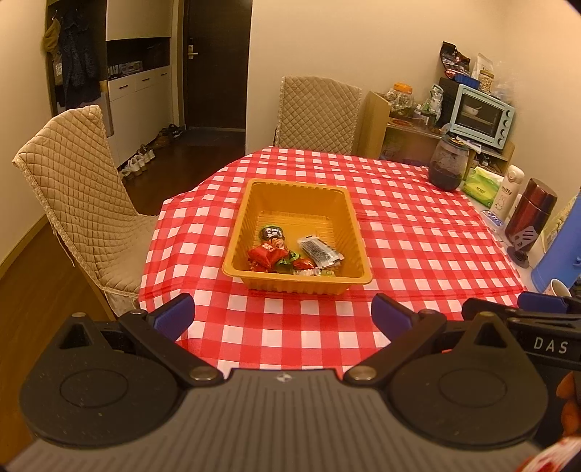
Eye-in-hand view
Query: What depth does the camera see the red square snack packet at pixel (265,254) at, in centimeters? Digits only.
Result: 40.9
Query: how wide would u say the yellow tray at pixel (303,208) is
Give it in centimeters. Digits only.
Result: 21.4
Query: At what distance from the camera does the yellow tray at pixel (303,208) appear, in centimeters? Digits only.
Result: 59.0
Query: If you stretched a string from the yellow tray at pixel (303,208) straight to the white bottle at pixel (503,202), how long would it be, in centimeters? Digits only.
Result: 64.7
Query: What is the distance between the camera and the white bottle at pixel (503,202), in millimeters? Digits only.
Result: 635
